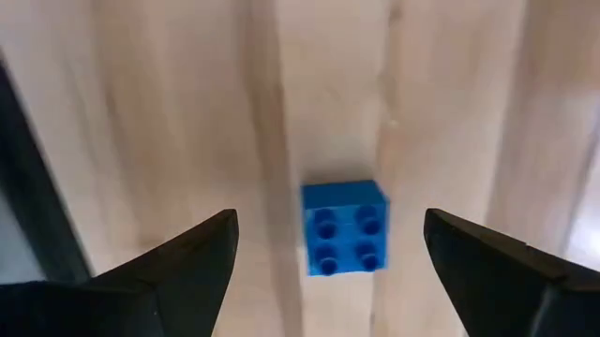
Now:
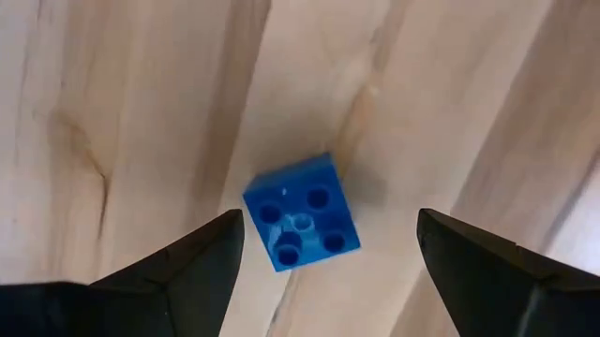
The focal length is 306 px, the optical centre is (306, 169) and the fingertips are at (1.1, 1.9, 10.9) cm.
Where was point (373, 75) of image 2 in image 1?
[389, 110]
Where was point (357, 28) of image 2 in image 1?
[365, 74]
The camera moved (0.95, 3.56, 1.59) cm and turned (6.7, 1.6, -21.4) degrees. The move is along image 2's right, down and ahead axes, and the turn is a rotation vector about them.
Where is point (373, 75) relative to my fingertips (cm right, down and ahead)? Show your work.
In image 1: (389, 110)
Lens distortion: small
Without the rotation = (389, 110) rotated by (-6.7, -1.6, 21.4) degrees = (388, 178)
Disparity in y = 178 - 75 = 103 px
Pixels from centre = 178 - 169 = 9 px
Depth = (focal length × move down - pixels from centre × move ahead) / disparity = (306 × 3.56 - 9 × 1.59) / 103 = (1089.36 - 14.31) / 103 = 1075.05 / 103 = 10.4 cm
Right of the camera = (x - centre x) × depth / focal length = (373 - 306) × 10.4 / 306 = 2.3 cm
Down from the camera = (y - centre y) × depth / focal length = (75 - 169) × 10.4 / 306 = -3.2 cm
From the fingertips = (right, down, depth) - fingertips = (2.3, -3.2, 10.4) - (1.1, 1.9, 10.9) = (1.2, -5.1, -0.5) cm
If I closed now, would that point be between the fingertips? no
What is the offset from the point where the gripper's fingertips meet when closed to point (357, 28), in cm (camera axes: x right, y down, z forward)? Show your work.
In image 1: (365, 74)
Lens distortion: small
Without the rotation = (365, 74) rotated by (-6.7, -1.6, 21.4) degrees = (378, 137)
Disparity in y = 137 - 28 = 109 px
Pixels from centre = 137 - 169 = -32 px
Depth = (focal length × move down - pixels from centre × move ahead) / disparity = (306 × 3.56 - (-32) × 1.59) / 109 = (1089.36 - (-50.88)) / 109 = 1140.24 / 109 = 10.5 cm
Right of the camera = (x - centre x) × depth / focal length = (357 - 306) × 10.5 / 306 = 1.8 cm
Down from the camera = (y - centre y) × depth / focal length = (28 - 169) × 10.5 / 306 = -4.8 cm
From the fingertips = (right, down, depth) - fingertips = (1.8, -4.8, 10.5) - (1.1, 1.9, 10.9) = (0.7, -6.7, -0.4) cm
If I closed now, would that point be between the fingertips? no
